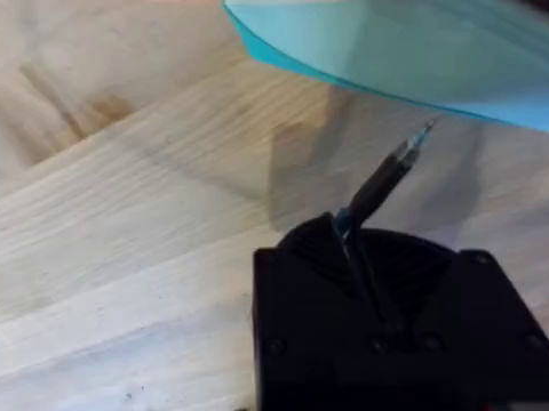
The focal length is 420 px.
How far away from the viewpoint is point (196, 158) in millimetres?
224

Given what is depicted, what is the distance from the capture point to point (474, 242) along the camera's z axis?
0.244m

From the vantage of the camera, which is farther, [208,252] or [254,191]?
[208,252]

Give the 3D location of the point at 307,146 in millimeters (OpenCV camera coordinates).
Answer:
(17, -31, 219)

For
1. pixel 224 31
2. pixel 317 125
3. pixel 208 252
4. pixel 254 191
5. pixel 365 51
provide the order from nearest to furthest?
pixel 365 51
pixel 224 31
pixel 317 125
pixel 254 191
pixel 208 252

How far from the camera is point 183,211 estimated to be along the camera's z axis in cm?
24.2

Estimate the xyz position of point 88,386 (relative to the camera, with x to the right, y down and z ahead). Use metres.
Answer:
(-0.149, 0.146, 0.324)

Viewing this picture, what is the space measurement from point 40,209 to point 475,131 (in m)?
0.246

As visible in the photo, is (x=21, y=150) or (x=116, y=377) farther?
(x=116, y=377)

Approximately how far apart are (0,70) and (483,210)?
263mm

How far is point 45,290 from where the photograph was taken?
0.912ft

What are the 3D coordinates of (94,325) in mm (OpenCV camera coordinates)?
(-130, 87, 292)

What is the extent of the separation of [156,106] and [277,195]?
8.0 cm

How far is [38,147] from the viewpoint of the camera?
0.225 m

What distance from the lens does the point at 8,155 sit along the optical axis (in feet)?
0.748

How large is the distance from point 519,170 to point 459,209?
0.034 m

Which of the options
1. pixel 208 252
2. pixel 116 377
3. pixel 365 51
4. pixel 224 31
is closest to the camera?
pixel 365 51

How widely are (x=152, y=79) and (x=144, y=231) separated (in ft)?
0.306

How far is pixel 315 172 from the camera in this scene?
22.6cm

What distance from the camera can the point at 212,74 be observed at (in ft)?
0.660

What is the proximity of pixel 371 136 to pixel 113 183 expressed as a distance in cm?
14.4

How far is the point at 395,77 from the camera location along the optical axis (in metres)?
0.157
